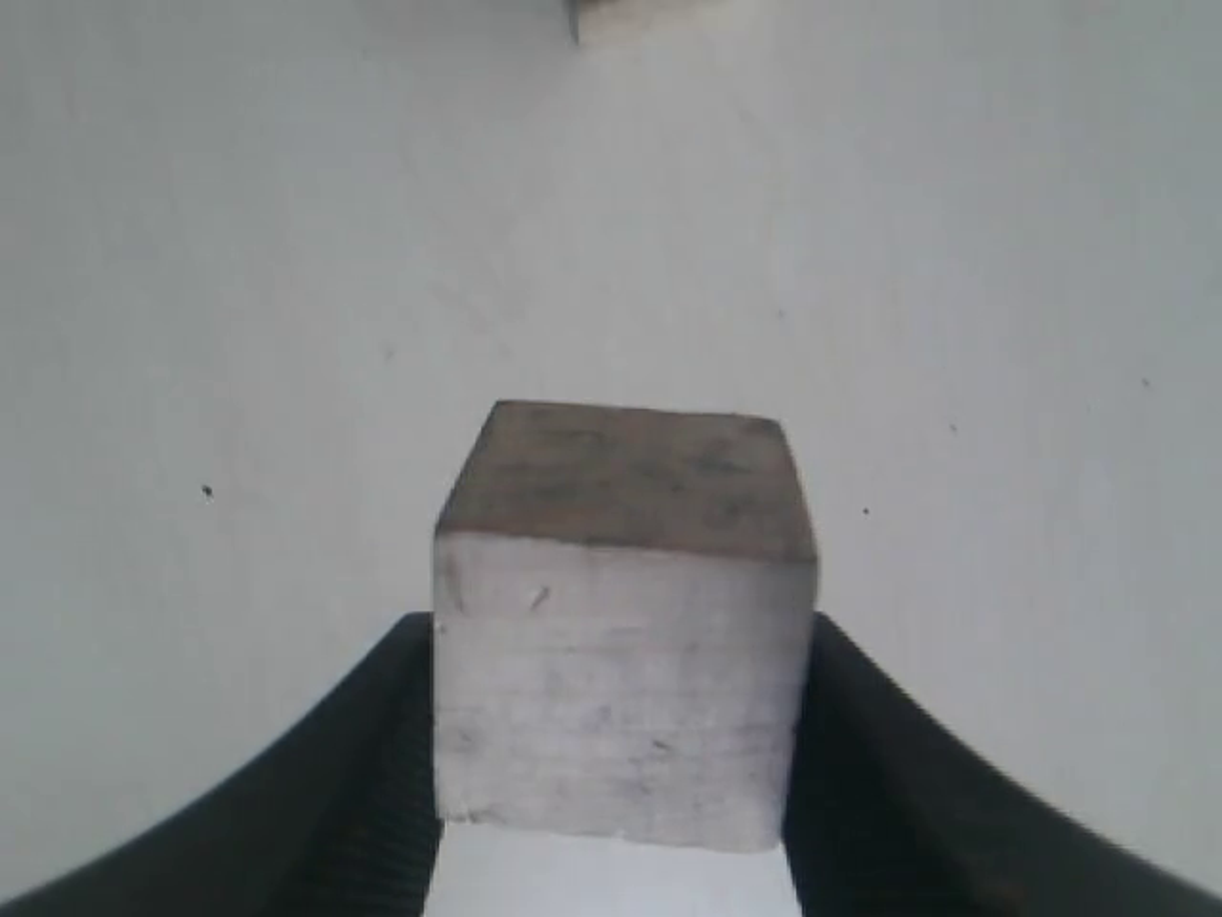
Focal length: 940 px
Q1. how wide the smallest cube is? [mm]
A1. 37 mm.

